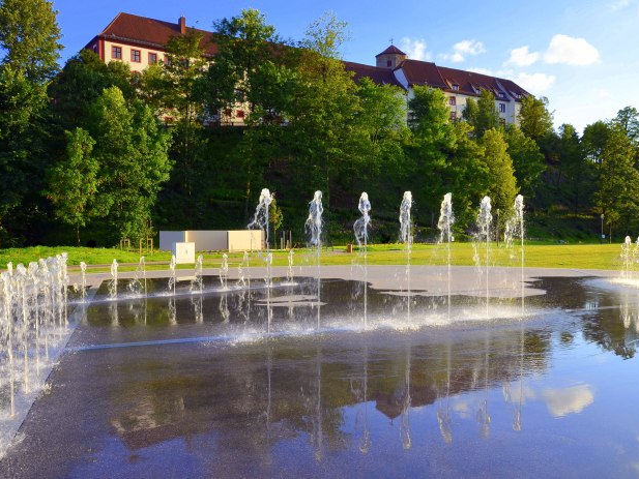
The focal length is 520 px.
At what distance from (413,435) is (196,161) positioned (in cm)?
4879

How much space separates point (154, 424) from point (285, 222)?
140ft

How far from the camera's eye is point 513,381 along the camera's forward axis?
7388 mm

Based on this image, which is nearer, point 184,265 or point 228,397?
point 228,397

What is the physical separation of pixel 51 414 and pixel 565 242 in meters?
64.7

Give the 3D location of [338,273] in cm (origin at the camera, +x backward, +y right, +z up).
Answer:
(-2428, 86, -159)

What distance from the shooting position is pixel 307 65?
5427cm

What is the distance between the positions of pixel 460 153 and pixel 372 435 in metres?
56.0

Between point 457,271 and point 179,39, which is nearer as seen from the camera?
point 457,271

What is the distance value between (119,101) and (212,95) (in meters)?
11.5

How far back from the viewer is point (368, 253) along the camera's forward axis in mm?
37075

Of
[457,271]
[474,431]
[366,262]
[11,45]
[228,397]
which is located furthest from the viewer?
[11,45]

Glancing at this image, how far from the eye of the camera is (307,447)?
5.14 meters

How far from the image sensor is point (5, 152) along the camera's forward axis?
121ft

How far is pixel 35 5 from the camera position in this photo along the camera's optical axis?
147 ft

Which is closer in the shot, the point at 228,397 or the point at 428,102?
the point at 228,397

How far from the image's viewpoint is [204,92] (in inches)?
1970

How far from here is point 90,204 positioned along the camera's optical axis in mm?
38739

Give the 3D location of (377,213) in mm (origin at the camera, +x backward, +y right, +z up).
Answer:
(-56470, 6238, 2791)

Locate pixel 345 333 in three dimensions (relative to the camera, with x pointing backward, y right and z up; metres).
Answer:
(-10.72, 0.53, -1.93)

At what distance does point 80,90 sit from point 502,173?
44.8 metres

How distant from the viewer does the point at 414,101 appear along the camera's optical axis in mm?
69741

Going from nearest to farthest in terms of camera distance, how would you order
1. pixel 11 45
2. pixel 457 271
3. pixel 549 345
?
1. pixel 549 345
2. pixel 457 271
3. pixel 11 45
